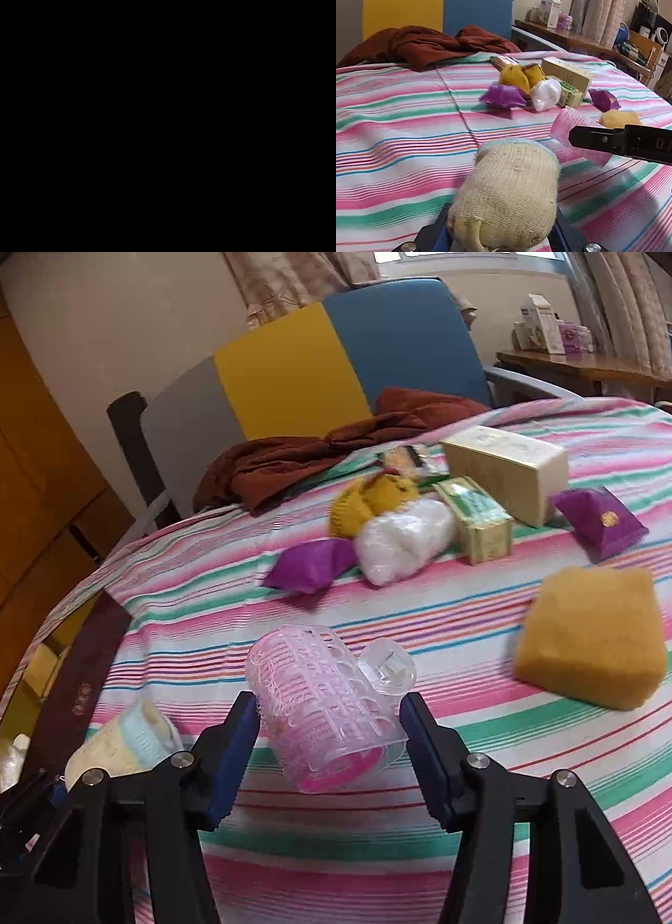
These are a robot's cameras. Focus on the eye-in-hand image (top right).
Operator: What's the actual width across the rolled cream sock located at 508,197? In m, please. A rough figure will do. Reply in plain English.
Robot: The real width of the rolled cream sock located at 508,197 is roughly 0.05 m.
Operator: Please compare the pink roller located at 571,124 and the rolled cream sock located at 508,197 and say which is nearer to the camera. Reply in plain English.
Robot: Checking the pink roller located at 571,124 against the rolled cream sock located at 508,197, the one with less depth is the rolled cream sock.
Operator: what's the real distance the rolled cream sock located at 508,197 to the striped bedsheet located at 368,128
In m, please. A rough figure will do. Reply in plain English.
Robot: A straight line from the rolled cream sock located at 508,197 to the striped bedsheet located at 368,128 would be 0.19 m long.
